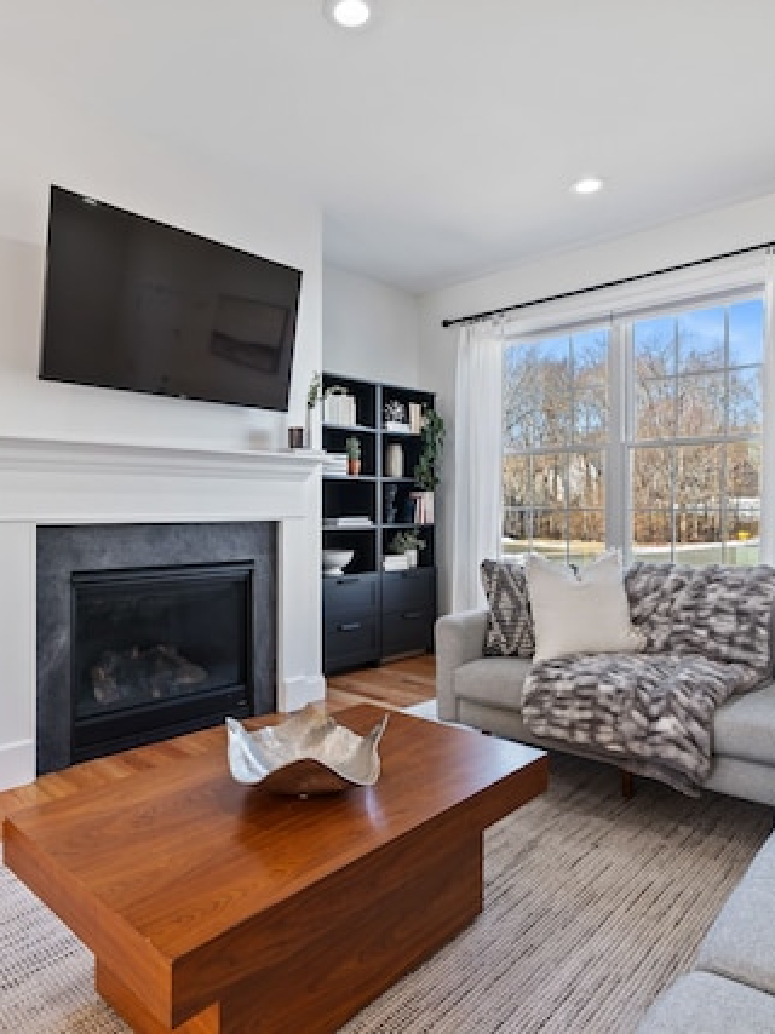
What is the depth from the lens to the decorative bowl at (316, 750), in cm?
167.1
